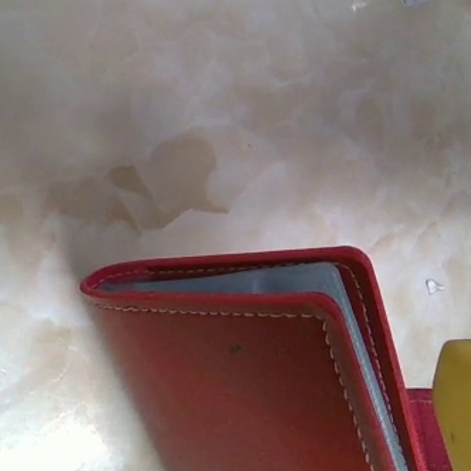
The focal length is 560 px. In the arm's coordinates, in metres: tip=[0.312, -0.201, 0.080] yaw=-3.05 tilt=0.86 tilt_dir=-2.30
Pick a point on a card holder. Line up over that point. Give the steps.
Card holder: pixel (247, 385)
Spot straight below the gripper: (34, 310)
Offset right in the picture: about 0.024 m
Offset up in the picture: about -0.011 m
Picture right, in the arm's axes = (cos(yaw), sin(yaw)) = (cos(-3.05), sin(-3.05)) = (-0.996, -0.091)
Picture up, in the arm's axes = (-sin(yaw), cos(yaw)) = (0.091, -0.996)
Move = offset right * picture right + offset up * picture up = 0.024 * (-0.996, -0.091) + (-0.011) * (0.091, -0.996) = (-0.025, 0.009) m
New position = tip + move = (0.312, -0.201) + (-0.025, 0.009) = (0.287, -0.192) m
Length of the move = sqrt((-0.025)^2 + 0.009^2) = 0.027 m
Lined up before moving (within 0.02 m)? 0.027 >= 0.02, so no
